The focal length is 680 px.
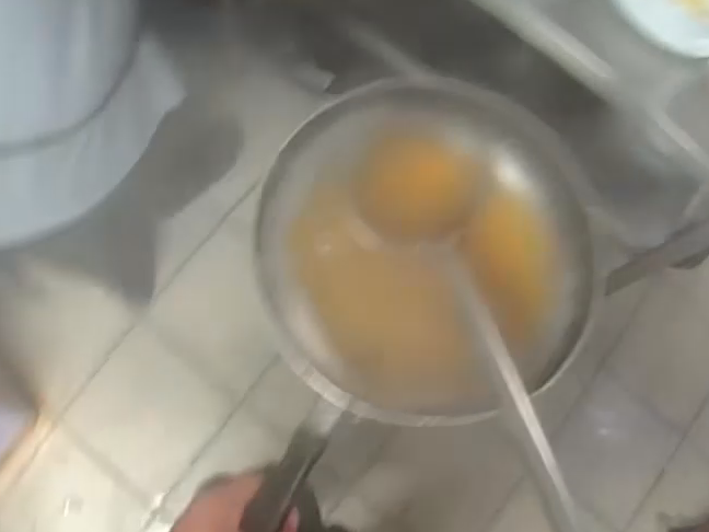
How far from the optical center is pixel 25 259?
1326mm

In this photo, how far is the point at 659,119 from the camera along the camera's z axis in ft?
2.582

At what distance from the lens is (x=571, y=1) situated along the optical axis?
824 millimetres

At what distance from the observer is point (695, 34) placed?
73.3 cm

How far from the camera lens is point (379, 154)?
0.600 metres

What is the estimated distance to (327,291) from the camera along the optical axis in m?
0.562

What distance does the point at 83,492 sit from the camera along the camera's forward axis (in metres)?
1.406
